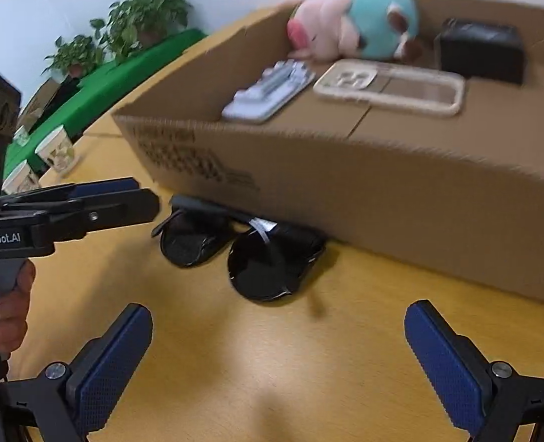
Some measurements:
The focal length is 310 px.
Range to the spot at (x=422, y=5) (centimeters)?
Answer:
It's 29.3 centimeters away.
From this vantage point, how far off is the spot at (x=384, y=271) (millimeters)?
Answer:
166 millimeters from the camera.
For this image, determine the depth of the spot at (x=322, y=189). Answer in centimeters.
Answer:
About 15.1 centimeters.
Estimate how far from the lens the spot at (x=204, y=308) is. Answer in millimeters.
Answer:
190 millimeters or so.
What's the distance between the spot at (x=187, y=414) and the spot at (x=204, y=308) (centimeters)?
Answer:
Close to 7.0 centimeters.
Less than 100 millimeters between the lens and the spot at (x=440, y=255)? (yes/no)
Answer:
No.
